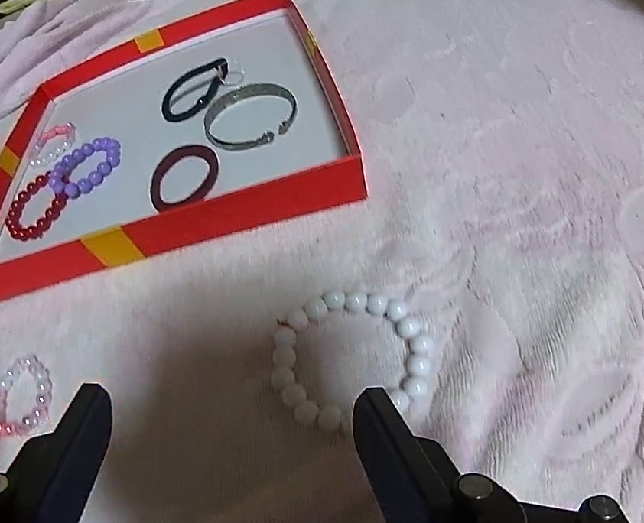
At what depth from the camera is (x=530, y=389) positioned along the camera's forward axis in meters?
0.166

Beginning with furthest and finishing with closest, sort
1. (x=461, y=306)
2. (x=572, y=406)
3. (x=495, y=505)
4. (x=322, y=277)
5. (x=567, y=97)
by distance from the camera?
(x=567, y=97) → (x=322, y=277) → (x=461, y=306) → (x=572, y=406) → (x=495, y=505)

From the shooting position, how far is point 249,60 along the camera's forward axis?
0.350m

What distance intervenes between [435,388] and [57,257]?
8.01 inches

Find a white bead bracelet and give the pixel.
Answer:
[352,358]

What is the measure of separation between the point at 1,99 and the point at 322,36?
1.435ft

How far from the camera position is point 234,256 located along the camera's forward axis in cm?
23.3

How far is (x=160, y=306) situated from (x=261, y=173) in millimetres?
95

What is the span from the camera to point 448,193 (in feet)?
0.775

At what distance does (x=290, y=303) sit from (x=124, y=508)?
0.116 metres

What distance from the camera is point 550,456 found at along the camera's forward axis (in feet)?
0.490

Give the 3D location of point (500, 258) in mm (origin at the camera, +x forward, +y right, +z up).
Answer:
(208, 84, 2)

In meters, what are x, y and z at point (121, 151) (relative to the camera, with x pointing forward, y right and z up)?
(0.309, -0.141, 0.081)

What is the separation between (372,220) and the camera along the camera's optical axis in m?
0.232

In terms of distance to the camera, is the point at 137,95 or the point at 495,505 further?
the point at 137,95

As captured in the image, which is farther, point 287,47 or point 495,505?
point 287,47

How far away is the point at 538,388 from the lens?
6.50 inches

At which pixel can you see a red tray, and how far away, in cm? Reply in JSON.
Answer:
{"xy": [219, 219], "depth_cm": 23.1}

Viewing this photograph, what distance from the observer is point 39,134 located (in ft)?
1.201

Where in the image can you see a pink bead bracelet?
(19,397)
